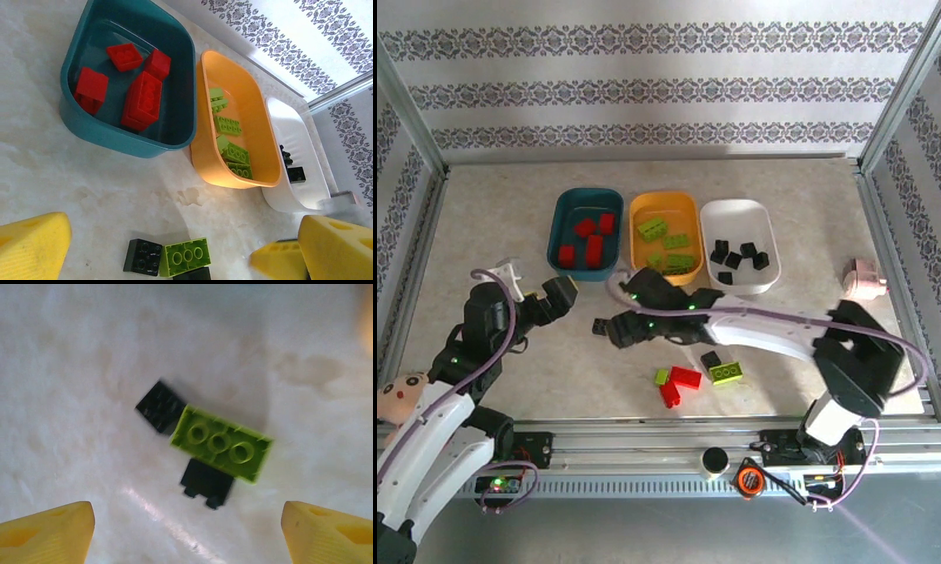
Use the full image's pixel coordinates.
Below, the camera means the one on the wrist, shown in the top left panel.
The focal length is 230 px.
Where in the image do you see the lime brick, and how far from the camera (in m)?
(186, 254), 0.272 m

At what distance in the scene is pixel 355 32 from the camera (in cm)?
62.2

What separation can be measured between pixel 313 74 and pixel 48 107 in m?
0.80

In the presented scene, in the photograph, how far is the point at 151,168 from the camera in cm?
31.0

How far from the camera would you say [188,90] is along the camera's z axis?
0.34m

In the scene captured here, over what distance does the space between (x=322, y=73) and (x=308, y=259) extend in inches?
32.77

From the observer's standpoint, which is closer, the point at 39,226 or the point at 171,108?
the point at 39,226

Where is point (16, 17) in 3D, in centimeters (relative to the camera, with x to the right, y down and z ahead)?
(-20.2, -15.1, 27.6)

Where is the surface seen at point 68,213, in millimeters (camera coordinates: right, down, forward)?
(-114, 71, 227)

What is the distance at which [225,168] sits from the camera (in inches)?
11.82

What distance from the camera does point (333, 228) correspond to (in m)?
0.08

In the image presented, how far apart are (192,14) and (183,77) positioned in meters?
0.29

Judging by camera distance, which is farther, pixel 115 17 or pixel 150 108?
pixel 115 17

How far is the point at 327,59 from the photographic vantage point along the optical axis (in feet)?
2.31

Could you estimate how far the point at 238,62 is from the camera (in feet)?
2.02

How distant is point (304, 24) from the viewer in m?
0.60

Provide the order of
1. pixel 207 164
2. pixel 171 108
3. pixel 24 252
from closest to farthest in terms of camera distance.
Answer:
pixel 24 252 < pixel 207 164 < pixel 171 108

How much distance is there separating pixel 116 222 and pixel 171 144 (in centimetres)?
11.7
